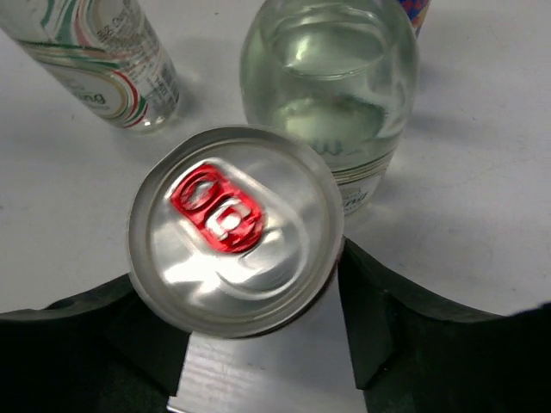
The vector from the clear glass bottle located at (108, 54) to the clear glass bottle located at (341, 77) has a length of 14.0 centimeters.
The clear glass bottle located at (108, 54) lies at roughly 17.4 centimeters from the camera.
